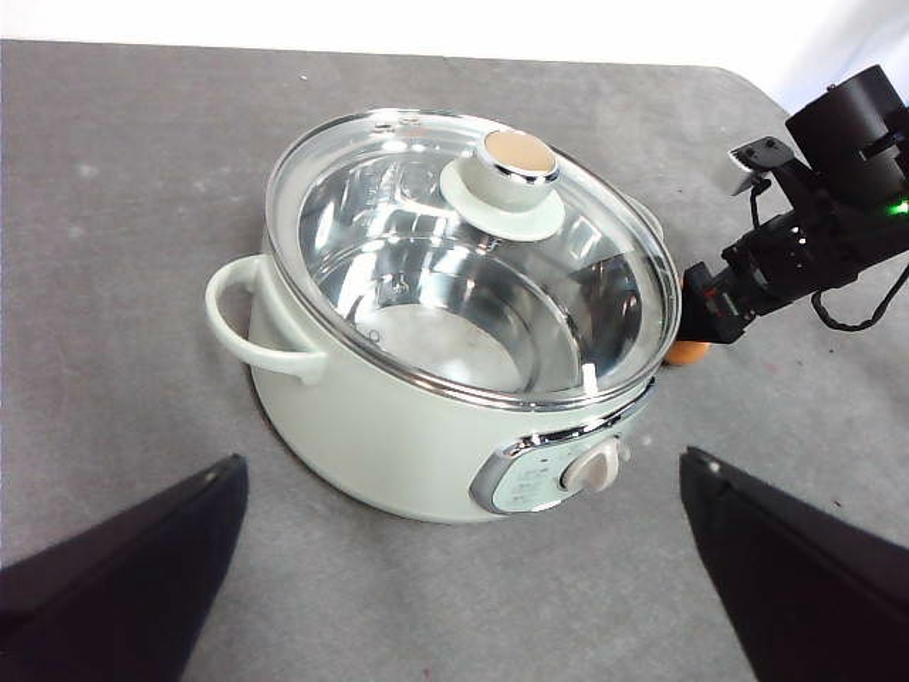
Side to side, the width of the pot is about 9 inches.
Taking depth into account, the potato near (688, 353) and the pot near (426, 426) are 12 inches apart.
Of the potato and the pot, the one nearer the lens is the pot.
